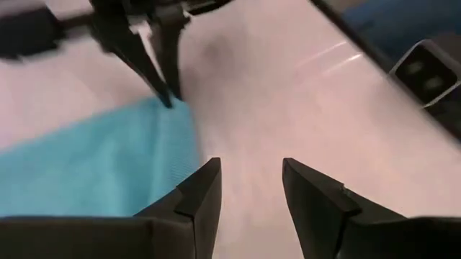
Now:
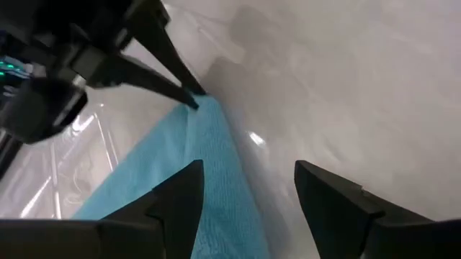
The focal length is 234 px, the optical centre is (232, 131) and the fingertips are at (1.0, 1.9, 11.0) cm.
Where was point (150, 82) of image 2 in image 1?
[143, 65]
